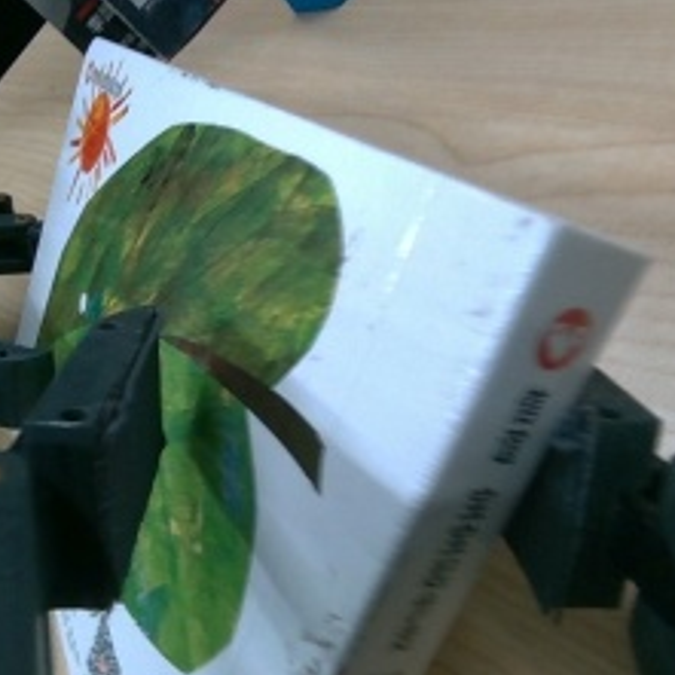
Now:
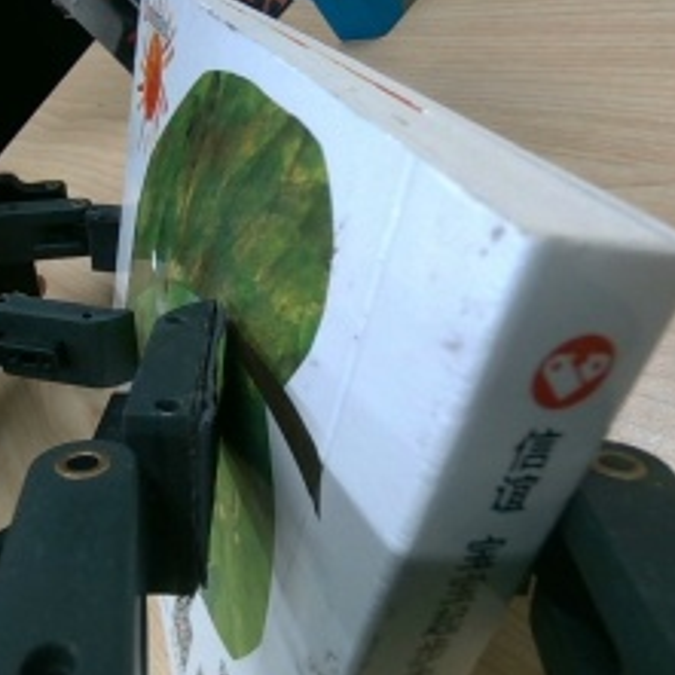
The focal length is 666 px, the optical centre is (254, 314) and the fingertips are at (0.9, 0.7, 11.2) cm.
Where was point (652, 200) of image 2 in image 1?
[611, 161]
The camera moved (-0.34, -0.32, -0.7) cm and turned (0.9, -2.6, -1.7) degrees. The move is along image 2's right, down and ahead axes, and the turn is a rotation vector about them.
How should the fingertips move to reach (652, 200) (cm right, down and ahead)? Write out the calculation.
Same point in image 1: (611, 161)
Lens distortion: small
Without the rotation = (611, 161) rotated by (-0.9, 2.6, 1.7) degrees = (654, 179)
Parallax in y = 179 - 200 = -21 px
Pixels from centre = 179 - 314 = -135 px
Depth = (focal length * move down - pixels from centre * move ahead) / parallax = (666 * (-0.32) - (-135) * (-0.7)) / (-21) = (-213.12 - 94.5) / (-21) = -307.62 / (-21) = 14.6 cm
Right of the camera = (x - centre x) * depth / focal length = (652 - 254) * 14.6 / 666 = 8.7 cm
Down from the camera = (y - centre y) * depth / focal length = (200 - 314) * 14.6 / 666 = -2.5 cm
From the fingertips = (right, down, depth) - fingertips = (8.7, -2.5, 14.6) - (0.9, 0.7, 11.2) = (7.8, -3.2, 3.4) cm
Would the fingertips close on that exact spot? no
